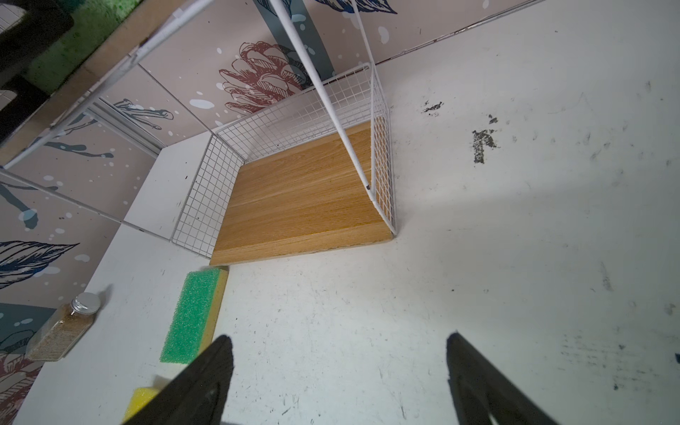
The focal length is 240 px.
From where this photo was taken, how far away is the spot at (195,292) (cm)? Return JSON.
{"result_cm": 35.2}
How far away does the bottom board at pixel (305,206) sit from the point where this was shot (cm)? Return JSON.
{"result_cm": 34.2}
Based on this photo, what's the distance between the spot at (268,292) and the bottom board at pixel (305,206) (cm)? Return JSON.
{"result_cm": 12.0}
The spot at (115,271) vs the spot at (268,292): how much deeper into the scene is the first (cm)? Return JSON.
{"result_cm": 20.7}
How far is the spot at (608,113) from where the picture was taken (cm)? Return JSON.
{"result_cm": 23.9}
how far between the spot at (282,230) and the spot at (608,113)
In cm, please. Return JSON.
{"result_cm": 38.3}
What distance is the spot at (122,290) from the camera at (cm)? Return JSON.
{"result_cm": 48.0}
